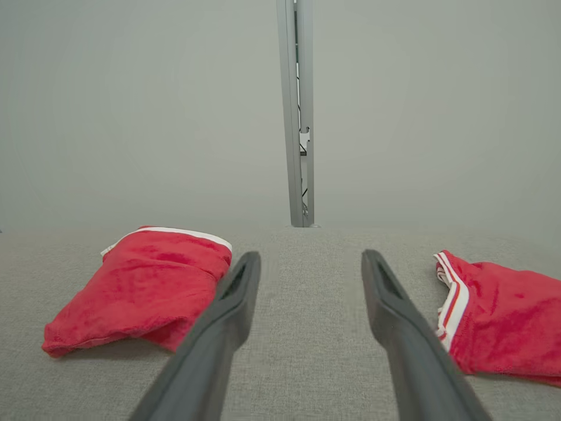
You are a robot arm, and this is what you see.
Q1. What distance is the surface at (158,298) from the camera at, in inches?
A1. 10.3in

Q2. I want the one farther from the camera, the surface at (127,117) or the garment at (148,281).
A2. The surface at (127,117)

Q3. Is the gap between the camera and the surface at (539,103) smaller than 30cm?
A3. No

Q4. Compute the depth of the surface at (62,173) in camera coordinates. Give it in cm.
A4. 90.2cm

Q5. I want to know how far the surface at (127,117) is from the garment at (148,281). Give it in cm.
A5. 68.8cm

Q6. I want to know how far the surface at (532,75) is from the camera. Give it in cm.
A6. 62.5cm

